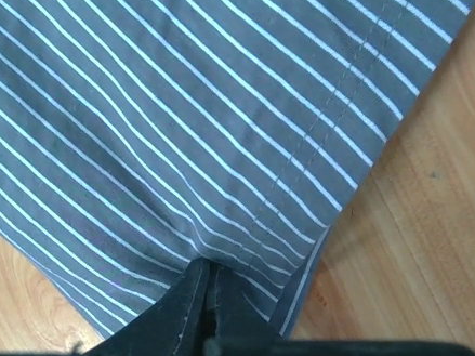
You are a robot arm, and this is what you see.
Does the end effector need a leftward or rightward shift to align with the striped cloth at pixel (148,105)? left
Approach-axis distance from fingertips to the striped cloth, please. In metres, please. 0.029
